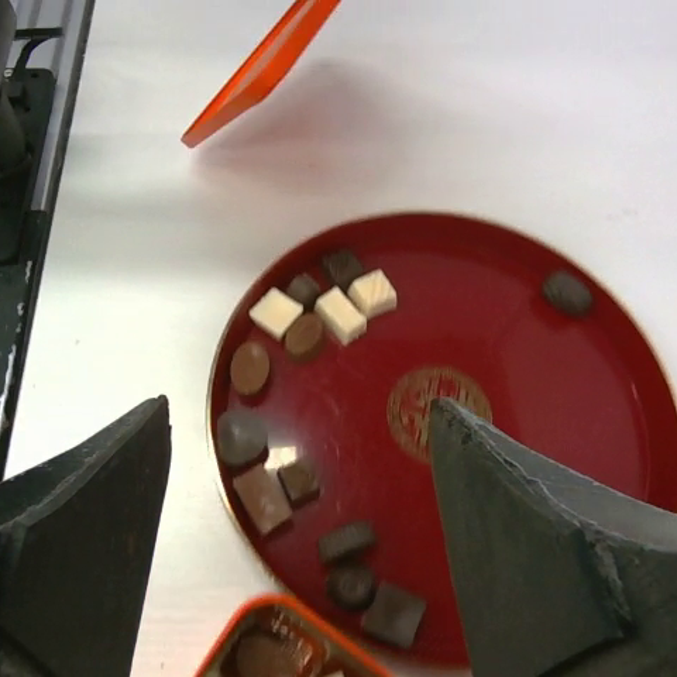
Moving from the gold emblem to the lid, does the horizontal pixel coordinate increase?
Answer:
No.
If this photo were flipped top-to-bottom, on which side would the lid appear, right or left?
Answer:
Left.
Which of the lid or the gold emblem has the larger y coordinate if y increases downward in the image?
Answer:
The gold emblem.
